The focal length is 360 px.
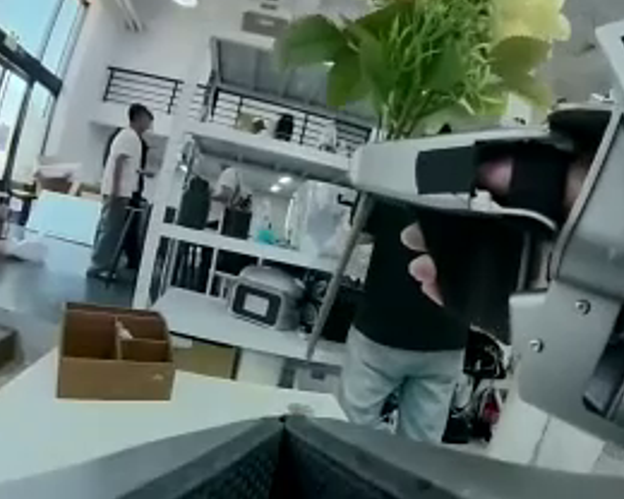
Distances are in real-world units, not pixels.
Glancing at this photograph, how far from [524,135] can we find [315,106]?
1.99 metres

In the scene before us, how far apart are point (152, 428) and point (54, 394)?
0.17 m

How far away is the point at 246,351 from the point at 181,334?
0.913 feet

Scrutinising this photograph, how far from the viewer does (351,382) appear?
1.18 metres

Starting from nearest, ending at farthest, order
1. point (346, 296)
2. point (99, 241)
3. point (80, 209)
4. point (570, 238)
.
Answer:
point (570, 238), point (346, 296), point (99, 241), point (80, 209)

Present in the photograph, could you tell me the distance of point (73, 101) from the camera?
5174 mm

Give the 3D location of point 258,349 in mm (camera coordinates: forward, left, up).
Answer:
(1368, 205, -389)

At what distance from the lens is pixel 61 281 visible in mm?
2466

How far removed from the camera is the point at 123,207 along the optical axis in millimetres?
2831

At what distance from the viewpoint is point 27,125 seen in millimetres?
4427

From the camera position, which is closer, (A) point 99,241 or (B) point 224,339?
(B) point 224,339

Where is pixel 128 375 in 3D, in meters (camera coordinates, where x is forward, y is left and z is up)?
(0.513, 0.287, -0.202)

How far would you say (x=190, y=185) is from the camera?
142.8 cm

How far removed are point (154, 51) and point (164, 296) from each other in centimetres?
640.8

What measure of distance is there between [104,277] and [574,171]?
11.065 ft

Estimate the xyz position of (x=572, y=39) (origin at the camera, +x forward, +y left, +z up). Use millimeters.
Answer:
(2099, -1881, 1468)

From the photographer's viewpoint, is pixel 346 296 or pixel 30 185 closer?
pixel 346 296

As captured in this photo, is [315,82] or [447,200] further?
[315,82]

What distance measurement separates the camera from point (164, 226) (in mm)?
1266

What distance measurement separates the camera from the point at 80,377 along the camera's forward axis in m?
0.47

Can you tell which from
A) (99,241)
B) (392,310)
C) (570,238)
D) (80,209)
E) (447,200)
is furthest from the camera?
(80,209)

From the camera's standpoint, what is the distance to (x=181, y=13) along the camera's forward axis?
19.749ft

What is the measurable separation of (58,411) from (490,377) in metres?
1.80
